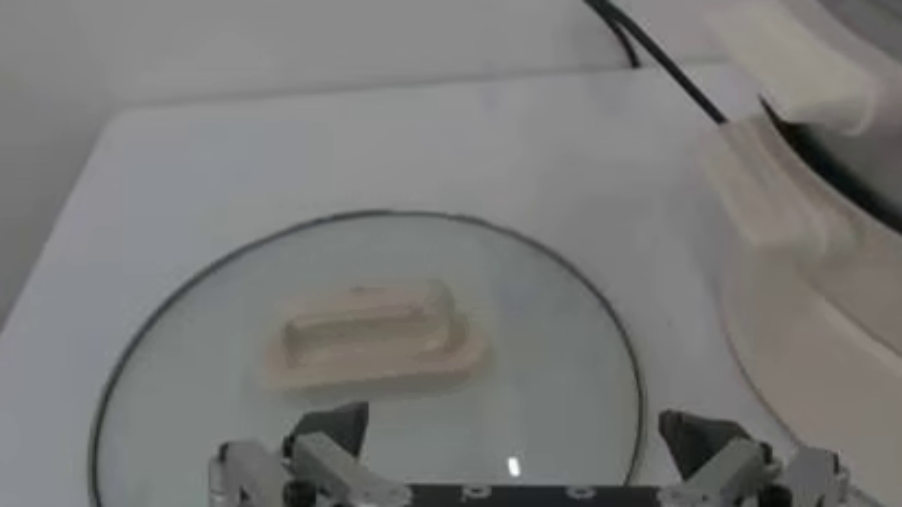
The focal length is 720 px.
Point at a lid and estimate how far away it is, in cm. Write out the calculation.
Pixel: (413, 312)
Edge pixels: (94, 504), (599, 295)
Span in the image = √((599 - 94)² + (504 - 295)²) = 547 px
Physical span ≈ 27.8 cm
Depth = focal length · physical span / span in the image = 720 · 27.8 / 547 = 36.6 cm
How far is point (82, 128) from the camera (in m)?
0.59
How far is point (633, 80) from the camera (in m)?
0.61
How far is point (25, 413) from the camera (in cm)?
36.9
